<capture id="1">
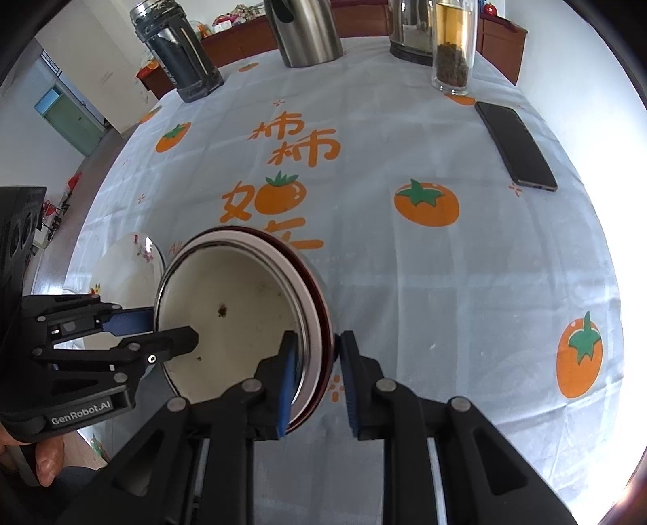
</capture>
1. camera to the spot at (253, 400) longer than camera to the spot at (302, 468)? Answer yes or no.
no
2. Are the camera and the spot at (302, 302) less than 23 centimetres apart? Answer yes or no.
yes
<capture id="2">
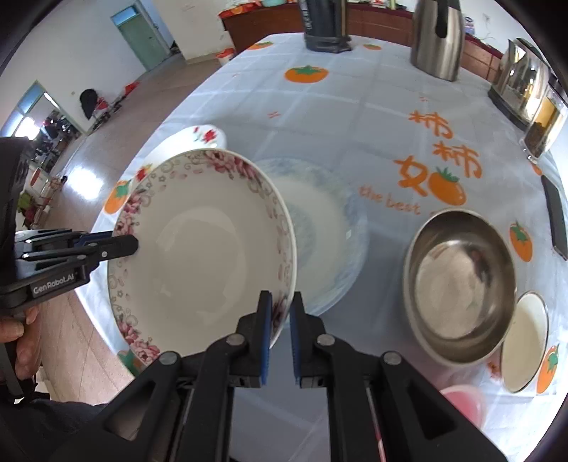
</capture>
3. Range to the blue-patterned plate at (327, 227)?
21.1 centimetres
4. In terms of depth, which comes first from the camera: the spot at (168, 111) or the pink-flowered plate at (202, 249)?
the pink-flowered plate at (202, 249)
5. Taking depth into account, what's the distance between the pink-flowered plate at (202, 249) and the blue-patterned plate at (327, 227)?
11.9 centimetres
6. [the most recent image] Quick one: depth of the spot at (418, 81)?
28.0 centimetres
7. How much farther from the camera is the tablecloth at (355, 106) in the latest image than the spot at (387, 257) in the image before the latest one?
7.7 centimetres
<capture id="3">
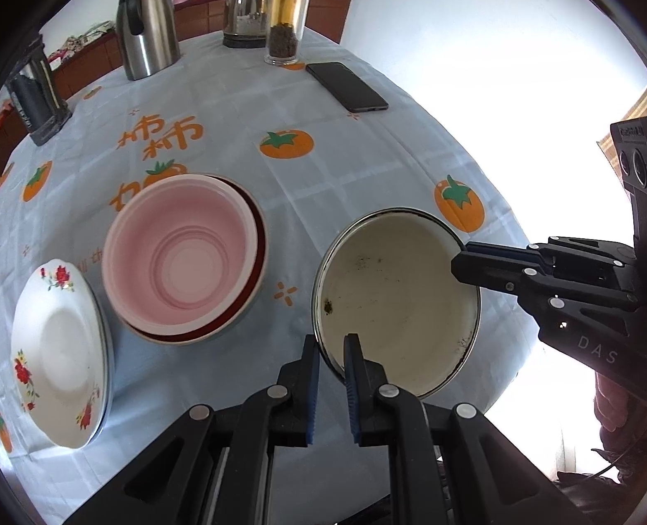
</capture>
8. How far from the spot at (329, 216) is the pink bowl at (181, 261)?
14.2 centimetres
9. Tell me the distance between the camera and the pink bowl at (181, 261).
19.1 centimetres
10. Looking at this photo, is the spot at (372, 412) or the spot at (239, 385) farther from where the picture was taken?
the spot at (239, 385)
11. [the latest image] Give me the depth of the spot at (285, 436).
6.3 centimetres
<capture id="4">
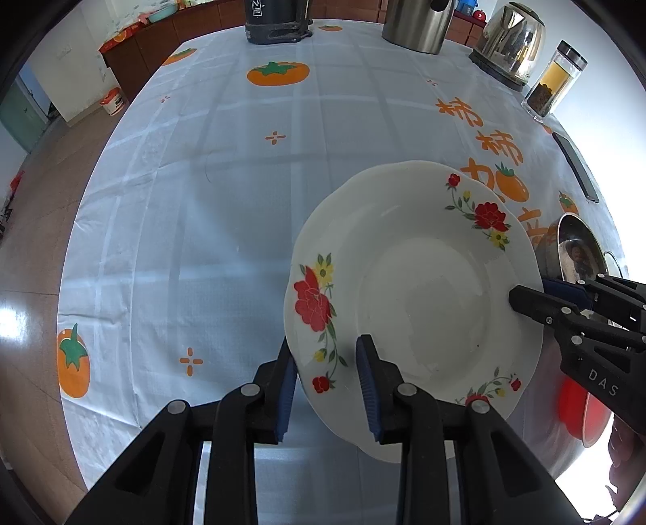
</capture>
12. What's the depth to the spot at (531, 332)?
12.2 centimetres
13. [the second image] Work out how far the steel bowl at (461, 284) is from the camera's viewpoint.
15.1 centimetres
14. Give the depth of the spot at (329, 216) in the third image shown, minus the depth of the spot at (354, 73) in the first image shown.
-7.4 centimetres
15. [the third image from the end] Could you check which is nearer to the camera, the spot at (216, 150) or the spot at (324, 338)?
the spot at (324, 338)
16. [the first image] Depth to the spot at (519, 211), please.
18.2 centimetres
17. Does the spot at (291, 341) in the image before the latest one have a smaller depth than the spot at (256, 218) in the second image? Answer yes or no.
no
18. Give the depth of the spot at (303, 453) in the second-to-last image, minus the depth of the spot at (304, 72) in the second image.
-18.0 centimetres
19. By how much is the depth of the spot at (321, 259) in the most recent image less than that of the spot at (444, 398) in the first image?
3.2 centimetres
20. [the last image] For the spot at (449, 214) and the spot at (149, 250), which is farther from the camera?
the spot at (149, 250)
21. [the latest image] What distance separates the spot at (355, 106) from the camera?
23.6 centimetres
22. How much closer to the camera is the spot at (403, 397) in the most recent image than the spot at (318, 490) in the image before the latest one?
8.0 centimetres
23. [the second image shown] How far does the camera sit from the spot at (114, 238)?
14.6 centimetres
